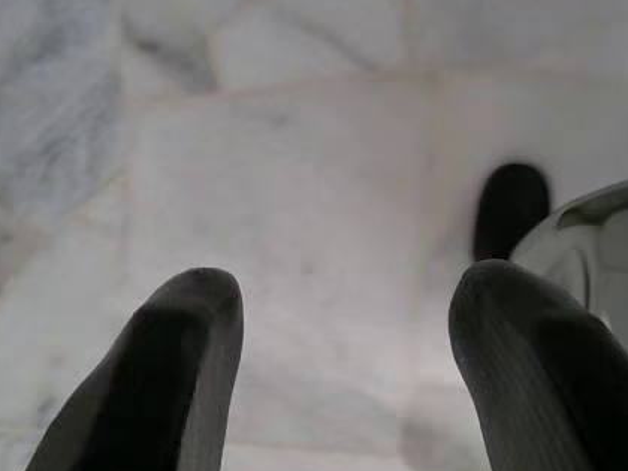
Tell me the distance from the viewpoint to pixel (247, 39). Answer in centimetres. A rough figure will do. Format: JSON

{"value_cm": 64}

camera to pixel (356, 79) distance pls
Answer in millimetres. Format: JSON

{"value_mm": 635}

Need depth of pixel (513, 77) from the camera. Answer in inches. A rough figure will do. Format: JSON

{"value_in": 24}

